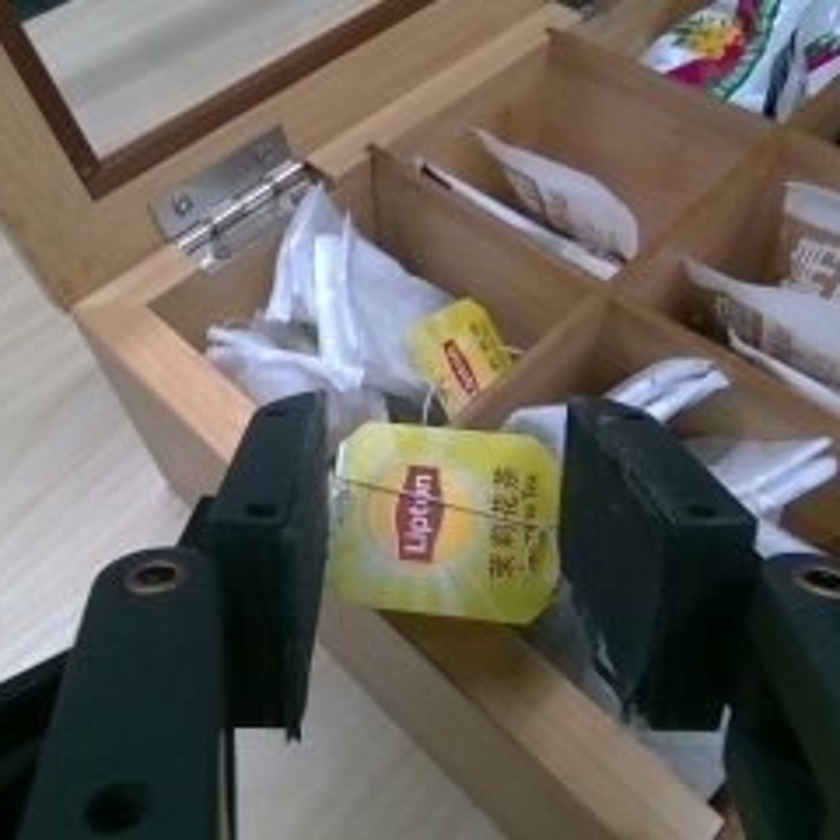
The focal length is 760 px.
Q: Does the small yellow paper tea tag at x=446, y=519 stretch wider than 2 inches? Answer yes or no.
A: no
Q: How far away from the viewer does the small yellow paper tea tag at x=446, y=519 sit? No need to be exact. Spell it out.
A: four inches
